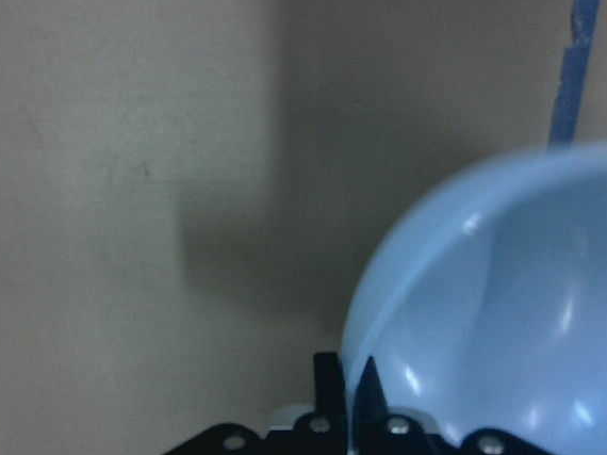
Guess how far the spot at x=357, y=29 is from the lens.
approximately 16 cm
Guess how far the spot at x=293, y=279 is from the lens.
approximately 19 cm
Guess how far the spot at x=450, y=54 is from the lens.
approximately 17 cm
